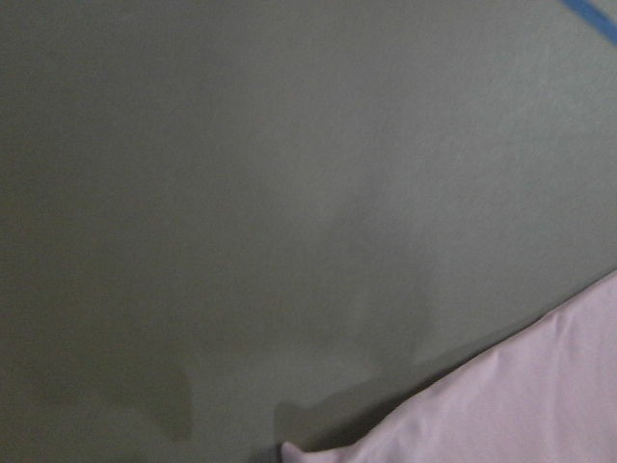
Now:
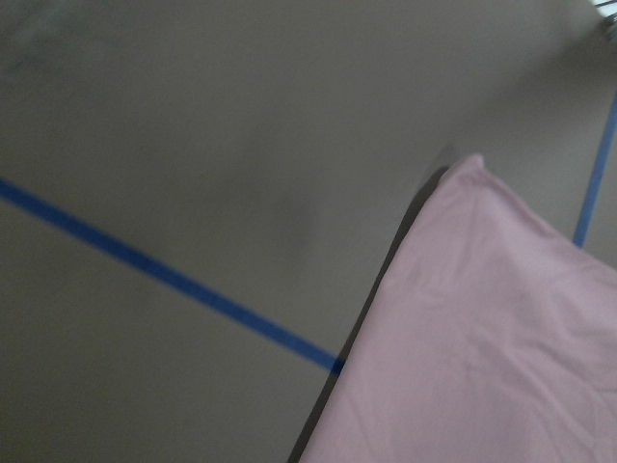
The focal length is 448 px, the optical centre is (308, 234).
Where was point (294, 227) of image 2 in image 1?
out of view
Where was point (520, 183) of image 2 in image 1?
out of view
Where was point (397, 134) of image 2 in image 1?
out of view
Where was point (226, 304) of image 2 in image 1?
out of view
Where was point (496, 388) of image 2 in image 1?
out of view
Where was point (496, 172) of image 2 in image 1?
out of view
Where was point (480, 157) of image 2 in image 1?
out of view
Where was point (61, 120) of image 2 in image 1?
out of view
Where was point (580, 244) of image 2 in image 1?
out of view
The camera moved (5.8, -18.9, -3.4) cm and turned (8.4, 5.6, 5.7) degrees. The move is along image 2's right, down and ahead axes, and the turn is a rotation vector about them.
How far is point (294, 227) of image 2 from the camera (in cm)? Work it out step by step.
Same point in image 1: out of view, so can't triangulate
Depth by eye ≈ 28.5 cm
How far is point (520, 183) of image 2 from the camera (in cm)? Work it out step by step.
Same point in image 1: out of view, so can't triangulate
Depth by eye ≈ 34.0 cm
